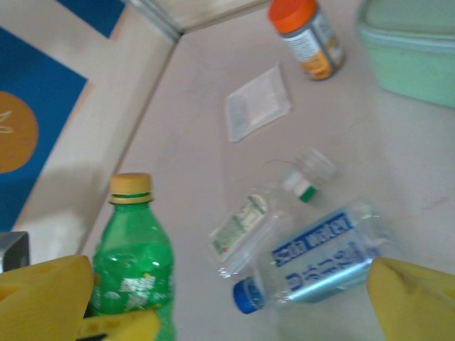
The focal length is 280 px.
Hey, quick one: is the yellow ribbed cap at column 126, row 184 or the orange-capped jar farther from the gripper's fingertips?
Answer:
the orange-capped jar
Considering the green yellow-capped plastic bottle and the mint green box at column 407, row 35, which is farther from the gripper's fingertip position?
Answer:
the mint green box
